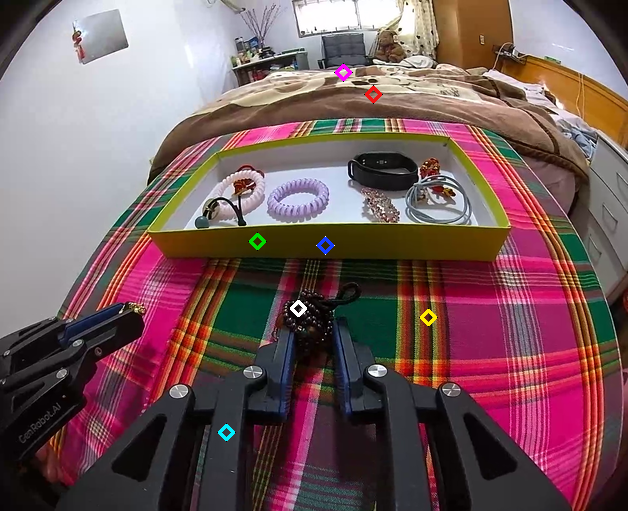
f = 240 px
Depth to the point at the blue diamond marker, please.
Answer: Roughly 0.154 meters.
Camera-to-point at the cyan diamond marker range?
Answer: I'd say 0.049 meters.
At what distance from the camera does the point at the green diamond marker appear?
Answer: About 0.161 meters.
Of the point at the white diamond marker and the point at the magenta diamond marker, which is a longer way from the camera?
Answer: The point at the magenta diamond marker is deeper.
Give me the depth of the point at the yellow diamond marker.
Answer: 0.126 meters from the camera.
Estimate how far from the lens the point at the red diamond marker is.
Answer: 0.698 meters or so.
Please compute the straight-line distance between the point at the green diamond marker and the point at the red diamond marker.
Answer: The distance is about 0.812 meters.
